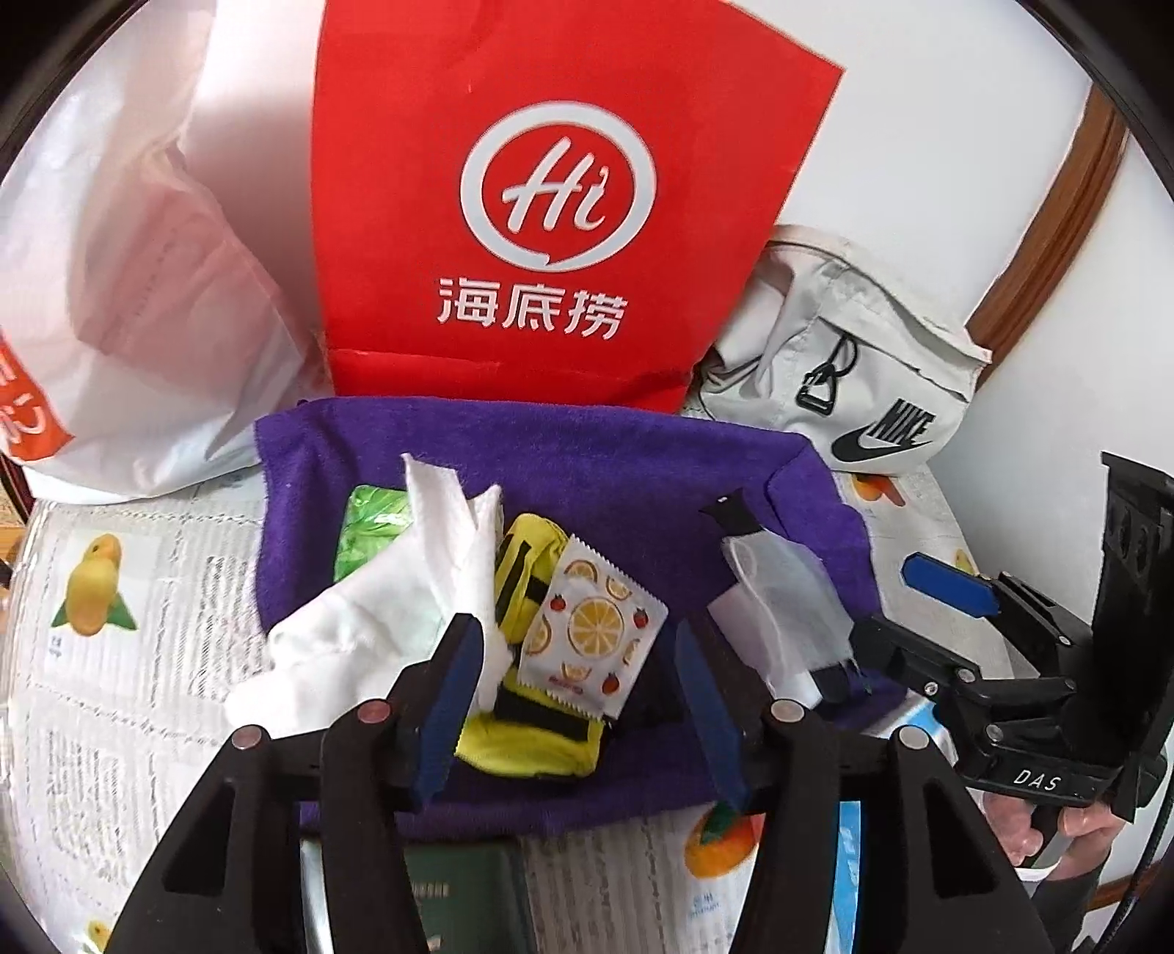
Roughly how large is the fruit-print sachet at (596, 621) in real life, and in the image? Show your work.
Physical size ~ 6.2 cm
Endpoints: (558, 699), (621, 571)
Size in pixels = sqrt((621 - 558)**2 + (699 - 571)**2) = 143 px
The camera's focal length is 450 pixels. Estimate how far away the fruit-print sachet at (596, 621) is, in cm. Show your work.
Depth = focal length * physical size / size in pixels = 450 * 6.2 / 143 = 19.5 cm
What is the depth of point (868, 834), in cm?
5.5
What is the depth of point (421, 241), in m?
0.17
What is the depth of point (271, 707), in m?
0.11
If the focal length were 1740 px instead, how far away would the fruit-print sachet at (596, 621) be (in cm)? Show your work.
Depth = focal length * physical size / size in pixels = 1740 * 6.2 / 143 = 75.4 cm
